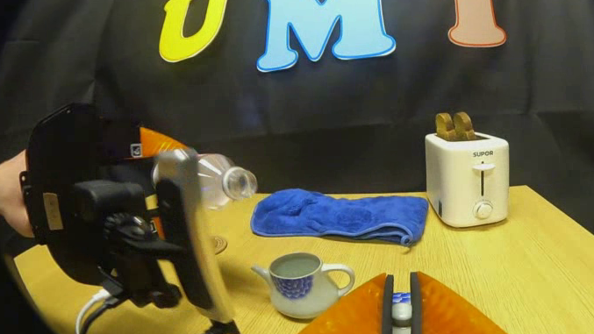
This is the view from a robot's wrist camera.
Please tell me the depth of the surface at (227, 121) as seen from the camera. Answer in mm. 774 mm or so.
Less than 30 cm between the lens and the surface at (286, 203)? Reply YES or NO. NO
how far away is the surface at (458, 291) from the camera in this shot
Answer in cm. I'd estimate 24.9 cm.
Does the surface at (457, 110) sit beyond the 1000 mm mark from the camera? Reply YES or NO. NO
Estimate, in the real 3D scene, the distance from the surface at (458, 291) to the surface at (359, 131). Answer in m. My estimate is 0.477 m.
